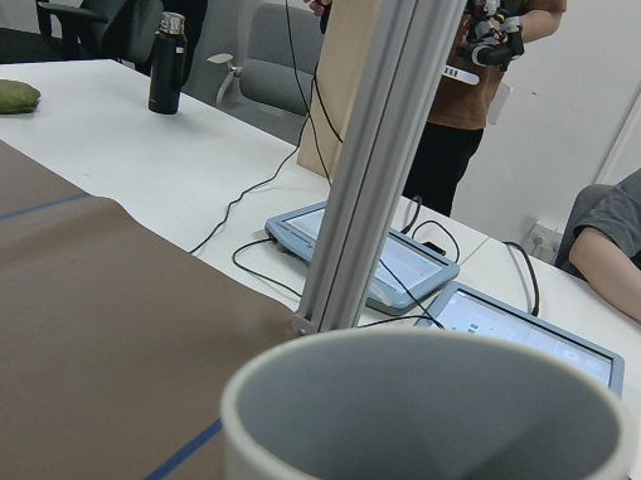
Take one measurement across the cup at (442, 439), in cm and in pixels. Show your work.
Real size: about 8.6 cm
Endpoints: (227, 439), (634, 439)
Size in the image = 634 - 227 = 407 px
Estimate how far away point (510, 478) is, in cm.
16.2
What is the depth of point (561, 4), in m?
1.495
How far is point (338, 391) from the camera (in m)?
0.164
